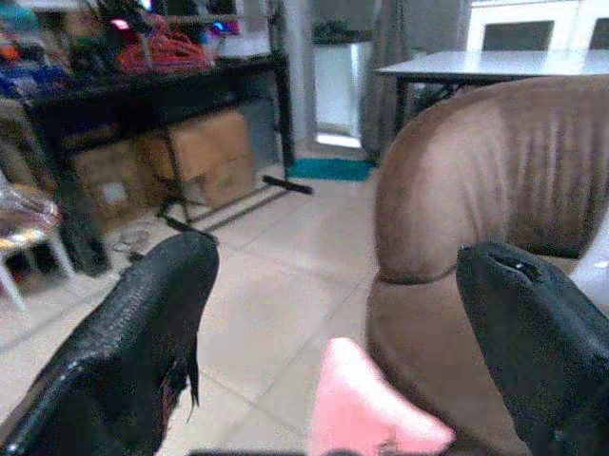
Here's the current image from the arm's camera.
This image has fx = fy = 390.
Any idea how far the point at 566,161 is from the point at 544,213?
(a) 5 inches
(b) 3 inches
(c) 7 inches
(a) 5 inches

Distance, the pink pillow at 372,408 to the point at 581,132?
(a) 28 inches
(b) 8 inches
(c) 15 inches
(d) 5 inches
(a) 28 inches

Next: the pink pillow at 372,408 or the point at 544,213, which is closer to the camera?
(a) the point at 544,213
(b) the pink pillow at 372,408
(b) the pink pillow at 372,408

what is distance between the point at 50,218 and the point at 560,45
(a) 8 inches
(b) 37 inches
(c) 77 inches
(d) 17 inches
(c) 77 inches

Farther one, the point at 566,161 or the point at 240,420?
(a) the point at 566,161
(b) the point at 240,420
(b) the point at 240,420

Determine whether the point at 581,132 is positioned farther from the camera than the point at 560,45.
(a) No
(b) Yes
(a) No

